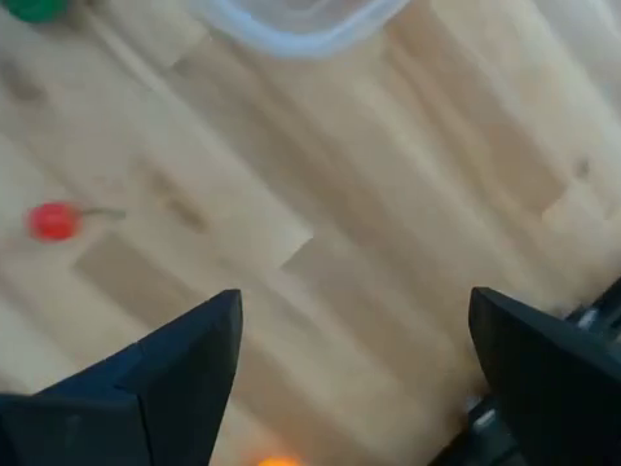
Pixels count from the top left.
Query: Is the fingertip distance to the small round red toy fruit @ (56, 215) shorter than 500 millimetres? True or false?
Result: true
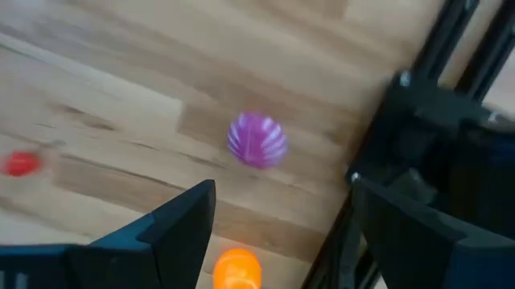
Query: Is the fingertip distance to the small red cherry shorter than 200 millimetres? True or false?
Result: false
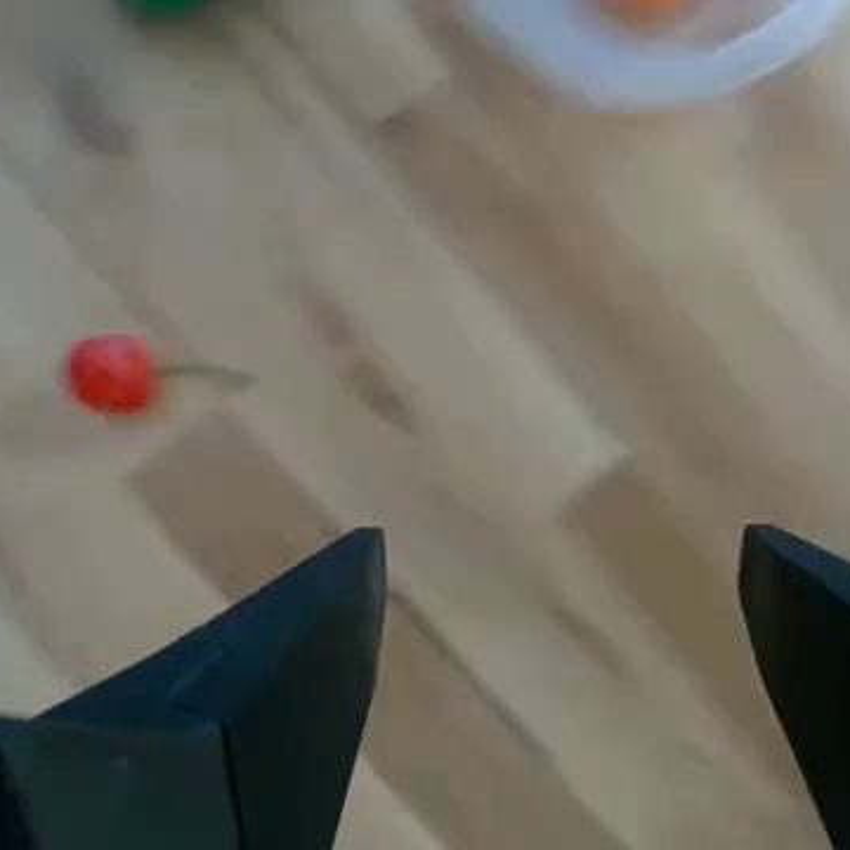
Query: Is the fingertip distance to the small red cherry shorter than 130 millimetres? True or false?
Result: false
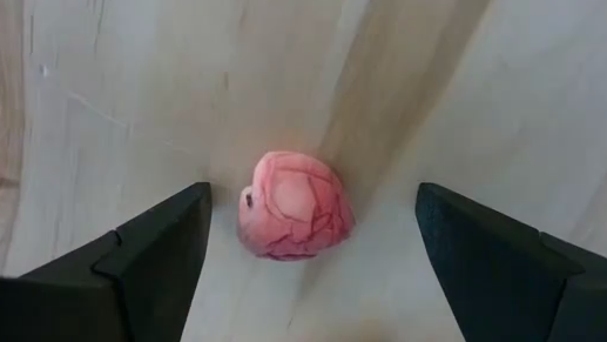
Query: Is the fingertip distance to the pink toy fruit shorter than 31 millimetres? True or false?
Result: true
